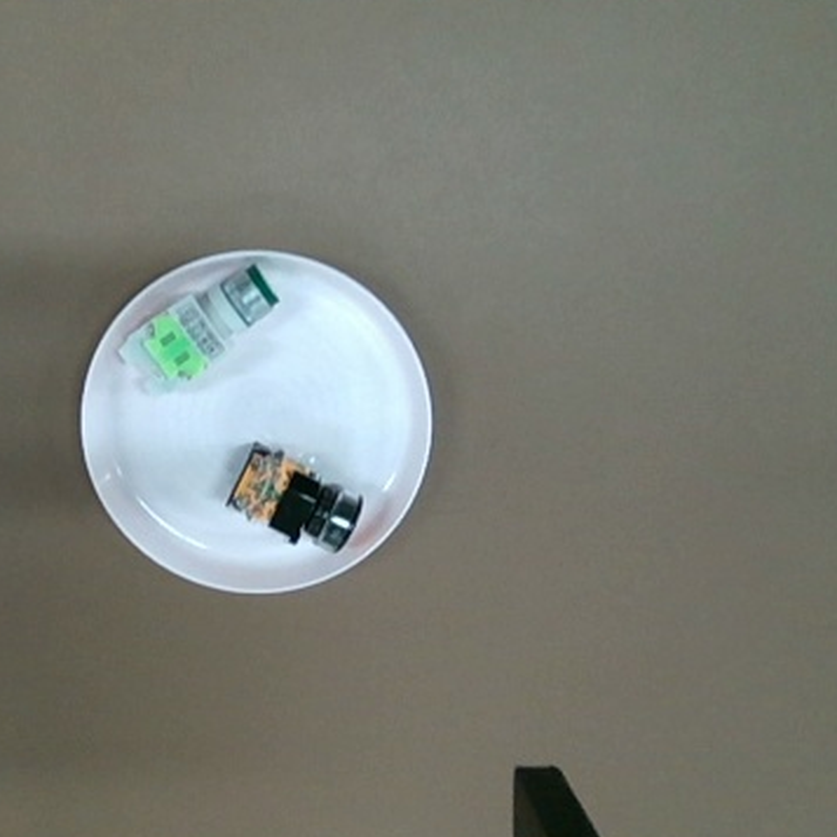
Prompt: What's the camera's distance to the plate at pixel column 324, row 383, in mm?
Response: about 488 mm

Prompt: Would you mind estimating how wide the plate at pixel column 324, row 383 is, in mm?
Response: about 184 mm

